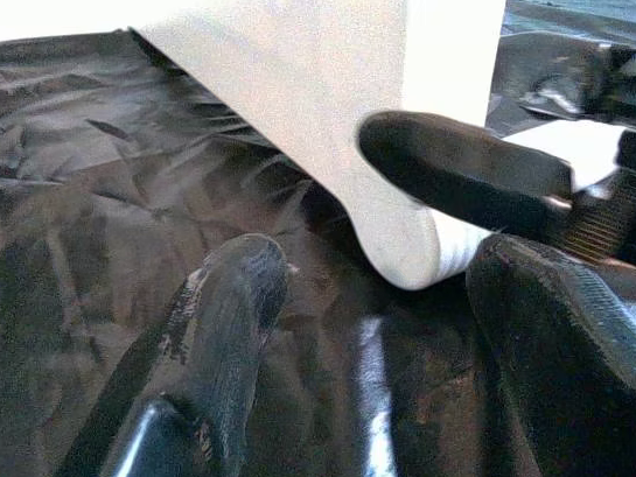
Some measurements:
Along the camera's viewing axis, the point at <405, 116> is 142 millimetres out.
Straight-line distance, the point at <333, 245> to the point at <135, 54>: 350 millimetres.
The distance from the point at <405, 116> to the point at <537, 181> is 45 millimetres.
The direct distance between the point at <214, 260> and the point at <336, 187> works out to 129 millimetres.
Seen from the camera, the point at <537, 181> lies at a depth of 116 millimetres.
